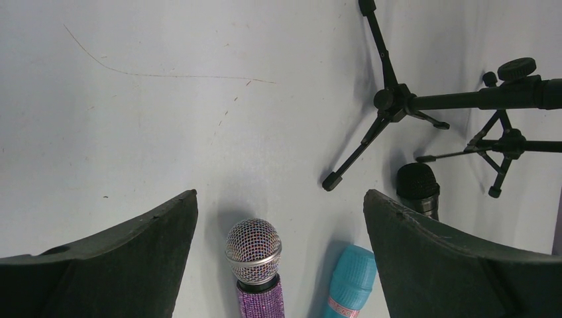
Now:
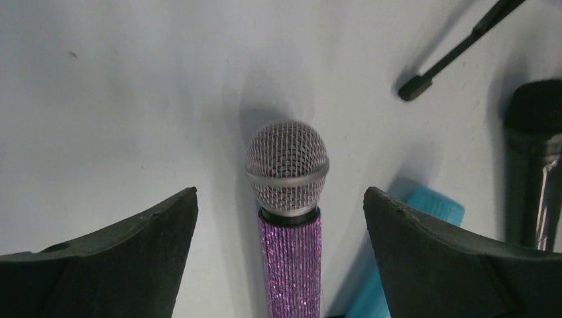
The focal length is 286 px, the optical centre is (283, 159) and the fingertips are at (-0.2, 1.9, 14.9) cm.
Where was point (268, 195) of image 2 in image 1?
[244, 272]
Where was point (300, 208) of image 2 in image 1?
[266, 278]
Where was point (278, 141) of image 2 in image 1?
[247, 236]
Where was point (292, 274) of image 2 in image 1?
out of view
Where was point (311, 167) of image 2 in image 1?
[270, 250]
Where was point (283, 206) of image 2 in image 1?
[255, 278]
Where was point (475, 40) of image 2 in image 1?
[363, 150]
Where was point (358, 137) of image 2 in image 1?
[299, 218]
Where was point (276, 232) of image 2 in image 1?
[251, 297]
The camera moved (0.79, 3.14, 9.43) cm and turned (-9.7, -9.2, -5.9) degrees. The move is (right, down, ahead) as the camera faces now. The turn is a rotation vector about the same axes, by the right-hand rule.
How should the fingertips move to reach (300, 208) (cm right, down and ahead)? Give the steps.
Match in image 1: (266, 278)
Lens distortion: small, but there's too little parallax to triangulate reliably
Depth ≈ 16.2 cm
Right of the camera = (x − centre x) × depth ÷ focal length = (300 − 283) × 16.2 ÷ 286 = 1.0 cm
Down from the camera = (y − centre y) × depth ÷ focal length = (208 − 159) × 16.2 ÷ 286 = 2.8 cm
From the fingertips = (right, down, depth) − fingertips = (1.0, 2.8, 16.2) − (-0.2, 1.9, 14.9) = (1.2, 0.9, 1.3) cm
Between the fingers? maybe
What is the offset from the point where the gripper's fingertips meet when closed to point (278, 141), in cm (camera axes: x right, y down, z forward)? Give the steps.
Match in image 1: (247, 236)
Lens distortion: small
With the camera's turn undone = (247, 236) rotated by (9.7, 9.2, 5.9) degrees = (289, 184)
Disparity in y = 184 − 141 = 43 px
Pixels from centre = 184 − 159 = 25 px
Depth = (focal length × move down − pixels from centre × move ahead) ÷ disparity = (286 × 3.14 − 25 × 9.43) ÷ 43 = (898.04 − 235.75) ÷ 43 = 662.29 ÷ 43 = 15.4 cm
Right of the camera = (x − centre x) × depth ÷ focal length = (278 − 283) × 15.4 ÷ 286 = -0.3 cm
Down from the camera = (y − centre y) × depth ÷ focal length = (141 − 159) × 15.4 ÷ 286 = -1.0 cm
From the fingertips = (right, down, depth) − fingertips = (-0.3, -1.0, 15.4) − (-0.2, 1.9, 14.9) = (-0.1, -2.9, 0.5) cm
Between the fingers? no
